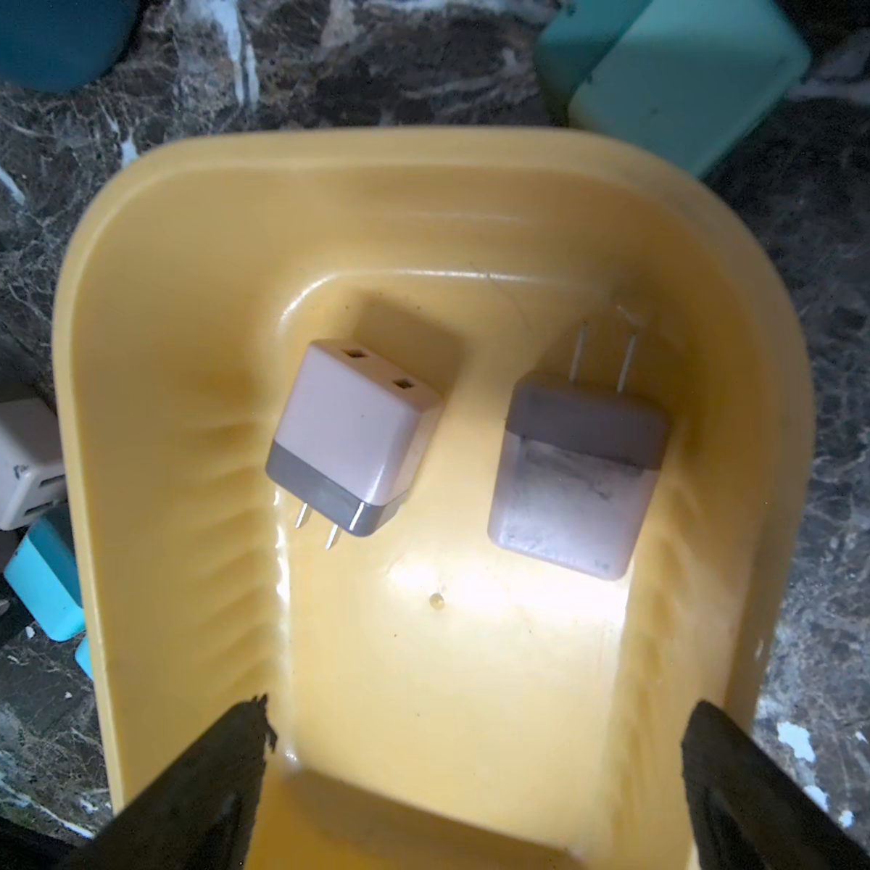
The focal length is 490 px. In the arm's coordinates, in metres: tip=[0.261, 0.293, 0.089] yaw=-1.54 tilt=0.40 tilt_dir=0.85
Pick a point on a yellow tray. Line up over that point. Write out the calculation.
Yellow tray: at (483, 686)
Going straight down, the gripper lands at: (537, 559)
Error right in the image ≈ -0.019 m
Error up in the image ≈ -0.049 m
Image right, in the arm's axes = (cos(yaw), sin(yaw)) = (cos(-1.54), sin(-1.54)) = (0.031, -1.000)
Image up, in the arm's axes = (-sin(yaw), cos(yaw)) = (1.000, 0.031)
Move = error right · image right + error up · image up = -0.019 · (0.031, -1.000) + (-0.049) · (1.000, 0.031) = (-0.050, 0.017) m
Target = tip + move = (0.261, 0.293) + (-0.050, 0.017) = (0.211, 0.310) m
Length of the move = √((-0.050)² + 0.017²) = 0.053 m
Lined up before the move (within 0.02 m)? 0.053 ≥ 0.02, so no
